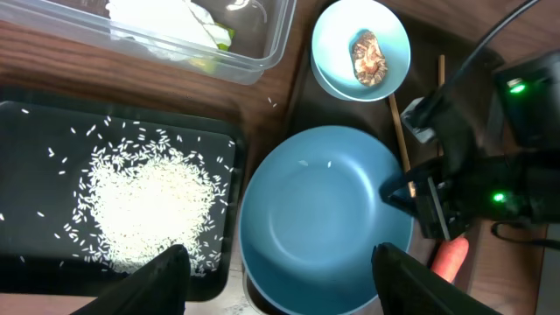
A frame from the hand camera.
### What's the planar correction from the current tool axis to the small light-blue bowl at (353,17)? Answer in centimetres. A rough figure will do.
9 centimetres to the right and 7 centimetres up

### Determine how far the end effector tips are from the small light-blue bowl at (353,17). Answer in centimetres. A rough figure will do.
around 35 centimetres

